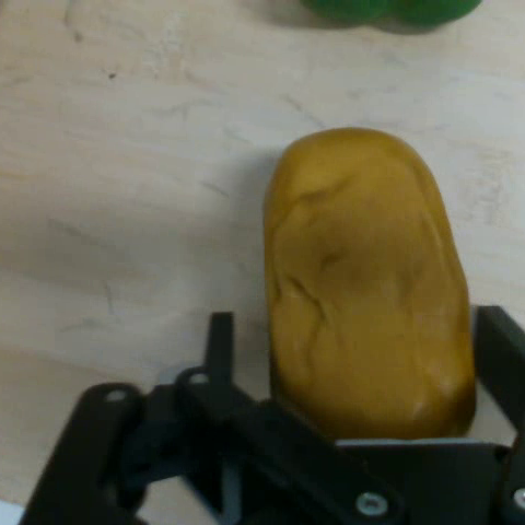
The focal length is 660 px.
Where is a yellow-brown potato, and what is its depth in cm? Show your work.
Location: (368, 292)
Edge pixels: (267, 291), (464, 277)
Span in pixels = √((464 - 267)² + (291 - 277)²) = 197 px
Actual span ≈ 5.0 cm
Distance = focal length × actual span / span in pixels = 660 × 5.0 / 197 = 16.8 cm
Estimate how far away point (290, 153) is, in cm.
18.5
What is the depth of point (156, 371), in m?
0.200
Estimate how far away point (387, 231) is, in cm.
17.0
